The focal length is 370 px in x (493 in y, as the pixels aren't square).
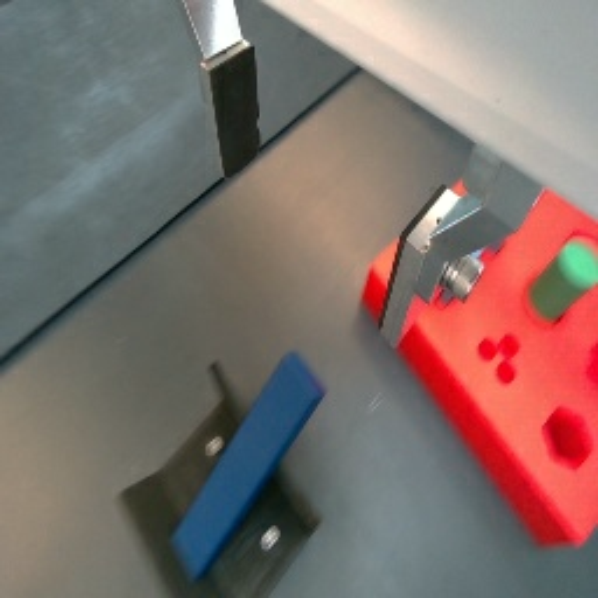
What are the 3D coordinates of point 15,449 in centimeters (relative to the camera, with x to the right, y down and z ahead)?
(-25.3, 10.3, 33.0)

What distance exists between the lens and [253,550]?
0.299 m

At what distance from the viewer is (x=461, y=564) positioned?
0.997 ft

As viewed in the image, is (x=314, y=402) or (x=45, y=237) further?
(x=45, y=237)

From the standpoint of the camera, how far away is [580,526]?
27.1cm

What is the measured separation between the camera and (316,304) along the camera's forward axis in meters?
0.390

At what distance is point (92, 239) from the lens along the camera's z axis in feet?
1.249

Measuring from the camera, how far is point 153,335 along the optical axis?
37.3cm

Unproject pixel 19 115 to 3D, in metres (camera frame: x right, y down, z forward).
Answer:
(-0.260, -0.132, 0.345)

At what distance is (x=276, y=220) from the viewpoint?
429 millimetres

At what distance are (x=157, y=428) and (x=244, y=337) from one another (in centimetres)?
10.4

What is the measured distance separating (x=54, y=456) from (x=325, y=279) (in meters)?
0.291

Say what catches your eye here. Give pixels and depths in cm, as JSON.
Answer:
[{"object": "board", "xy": [515, 386], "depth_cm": 30.9}, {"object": "fixture", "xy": [176, 491], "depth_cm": 31.3}]

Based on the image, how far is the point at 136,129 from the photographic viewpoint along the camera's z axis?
0.393m

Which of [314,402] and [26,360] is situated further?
[26,360]

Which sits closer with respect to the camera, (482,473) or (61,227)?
(482,473)

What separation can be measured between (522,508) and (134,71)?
0.490 metres

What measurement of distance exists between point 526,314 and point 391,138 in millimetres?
240
